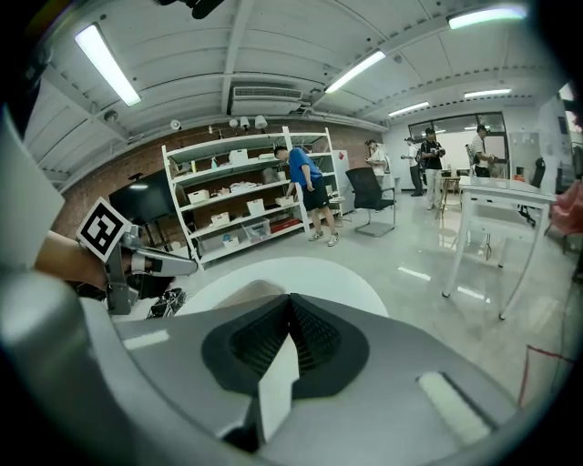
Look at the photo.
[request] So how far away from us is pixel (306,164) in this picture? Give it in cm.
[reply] 166
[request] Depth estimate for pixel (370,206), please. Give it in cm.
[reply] 172
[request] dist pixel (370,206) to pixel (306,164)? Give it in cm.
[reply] 103
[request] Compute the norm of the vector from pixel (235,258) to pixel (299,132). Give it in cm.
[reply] 297
